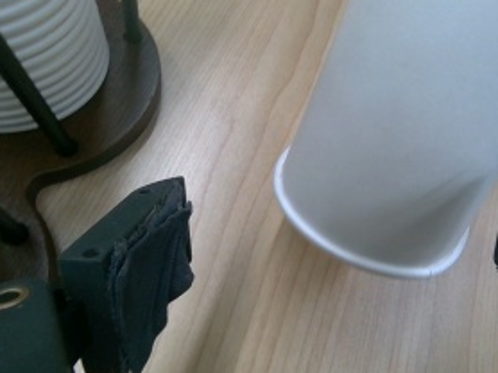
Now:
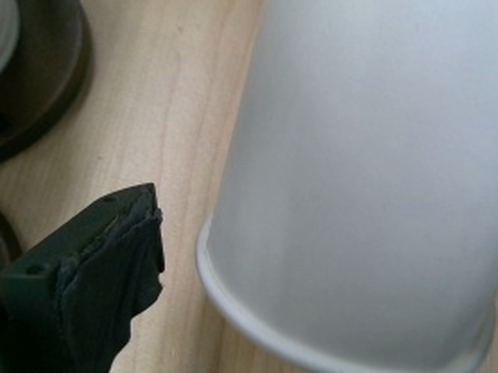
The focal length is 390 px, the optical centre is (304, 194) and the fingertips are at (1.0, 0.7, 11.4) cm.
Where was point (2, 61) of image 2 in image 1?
[86, 97]
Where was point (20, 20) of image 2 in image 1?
[108, 67]
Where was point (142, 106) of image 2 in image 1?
[193, 157]
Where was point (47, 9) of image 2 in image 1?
[132, 62]
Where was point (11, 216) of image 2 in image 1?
[55, 232]
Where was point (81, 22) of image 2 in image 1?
[158, 77]
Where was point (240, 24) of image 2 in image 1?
[290, 101]
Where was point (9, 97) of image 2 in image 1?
[83, 128]
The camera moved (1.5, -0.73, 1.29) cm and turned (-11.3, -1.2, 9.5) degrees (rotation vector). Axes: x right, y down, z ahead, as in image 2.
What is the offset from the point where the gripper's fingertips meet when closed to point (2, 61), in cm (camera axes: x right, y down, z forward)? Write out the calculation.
In image 1: (86, 97)
Lens distortion: small
Without the rotation = (86, 97) rotated by (11.3, 1.2, -9.5) degrees = (63, 52)
Disparity in x = 63 − 2 = 61 px
Pixels from centre = 63 − 304 = -241 px
Depth = (focal length × move right − pixels from centre × move ahead) / disparity = (390 × 1.5 − (-241) × 1.29) / 61 = (585 − (-310.89)) / 61 = 895.89 / 61 = 14.7 cm
Right of the camera = (x − centre x) × depth / focal length = (2 − 304) × 14.7 / 390 = -11.4 cm
Down from the camera = (y − centre y) × depth / focal length = (61 − 194) × 14.7 / 390 = -5.0 cm
Offset = (right, down, depth) − fingertips = (-11.4, -5.0, 14.7) − (1.0, 0.7, 11.4) = (-12.4, -5.7, 3.3) cm
Would closing now pinch that exact spot? no
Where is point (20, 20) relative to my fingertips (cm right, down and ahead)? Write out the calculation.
In image 1: (108, 67)
Lens distortion: small
Without the rotation = (108, 67) rotated by (11.3, 1.2, -9.5) degrees = (77, 15)
Disparity in x = 77 − 20 = 57 px
Pixels from centre = 77 − 304 = -227 px
Depth = (focal length × move right − pixels from centre × move ahead) / disparity = (390 × 1.5 − (-227) × 1.29) / 57 = (585 − (-292.83)) / 57 = 877.83 / 57 = 15.4 cm
Right of the camera ≈ -11.4 cm
Down from the camera ≈ -6.9 cm
Offset = (right, down, depth) − fingertips = (-11.4, -6.9, 15.4) − (1.0, 0.7, 11.4) = (-12.4, -7.6, 4.0) cm
Would closing now pinch that exact spot? no
